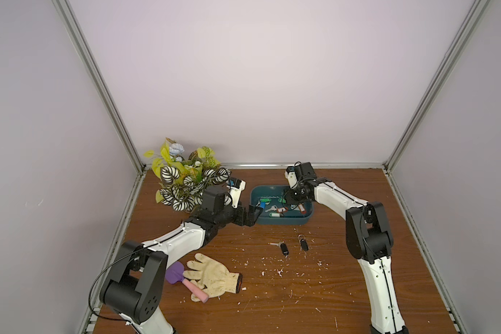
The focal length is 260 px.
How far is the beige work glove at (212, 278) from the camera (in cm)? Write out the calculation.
True span ≈ 20.4 cm
Endpoints: (187, 265), (238, 292)
Apparent span = √((238 − 187)² + (292 − 265)²) = 58 px
Depth = focal length × true span ÷ apparent span = 260 × 20.4 ÷ 58 = 91.4 cm
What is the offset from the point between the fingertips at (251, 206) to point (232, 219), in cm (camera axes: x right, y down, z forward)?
-5.9, 3.2, -10.3
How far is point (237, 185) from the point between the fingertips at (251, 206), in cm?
13.0
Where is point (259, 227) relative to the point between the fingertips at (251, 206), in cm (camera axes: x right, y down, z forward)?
3.5, 8.8, 11.1
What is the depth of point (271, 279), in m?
0.899
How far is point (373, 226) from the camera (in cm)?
68.1
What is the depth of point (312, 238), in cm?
99.9
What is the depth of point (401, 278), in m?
0.888
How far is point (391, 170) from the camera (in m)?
1.263
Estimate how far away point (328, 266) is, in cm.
92.7
